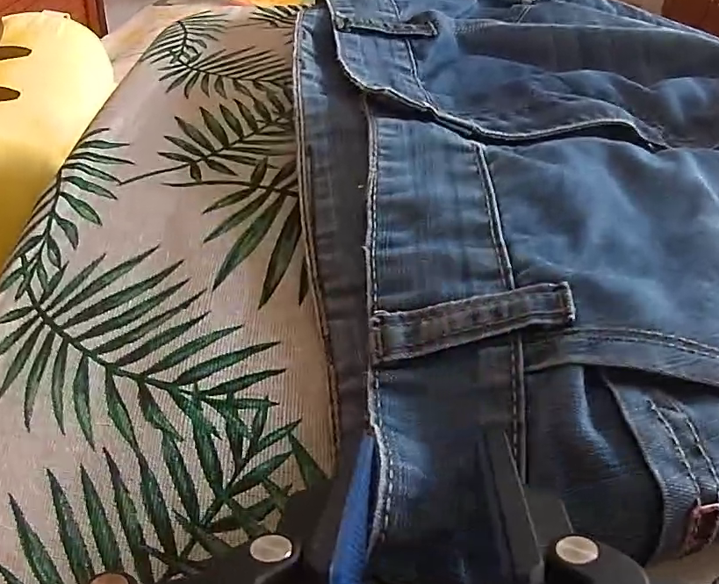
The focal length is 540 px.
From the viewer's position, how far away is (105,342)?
157mm

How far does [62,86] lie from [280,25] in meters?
0.286

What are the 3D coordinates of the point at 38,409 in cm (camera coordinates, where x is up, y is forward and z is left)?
(-3.3, 13.8, 9.6)

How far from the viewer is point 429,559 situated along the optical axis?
10.6 cm

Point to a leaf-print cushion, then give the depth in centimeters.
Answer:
[124,341], 15.8 centimeters

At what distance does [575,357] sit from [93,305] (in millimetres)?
147

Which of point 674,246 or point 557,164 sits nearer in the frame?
point 674,246

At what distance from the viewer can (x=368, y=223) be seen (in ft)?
0.528

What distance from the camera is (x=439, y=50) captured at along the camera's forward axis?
0.886ft

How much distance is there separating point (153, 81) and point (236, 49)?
6.2cm

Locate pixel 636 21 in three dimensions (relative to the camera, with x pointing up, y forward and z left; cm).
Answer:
(19.7, 31.7, -19.0)

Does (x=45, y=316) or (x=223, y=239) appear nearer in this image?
(x=45, y=316)

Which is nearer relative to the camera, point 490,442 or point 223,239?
point 490,442

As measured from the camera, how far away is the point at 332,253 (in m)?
0.161

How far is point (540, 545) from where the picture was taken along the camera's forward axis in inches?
2.86

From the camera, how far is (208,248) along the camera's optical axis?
186 mm

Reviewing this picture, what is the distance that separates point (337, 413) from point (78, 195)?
154 mm

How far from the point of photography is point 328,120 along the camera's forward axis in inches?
8.09
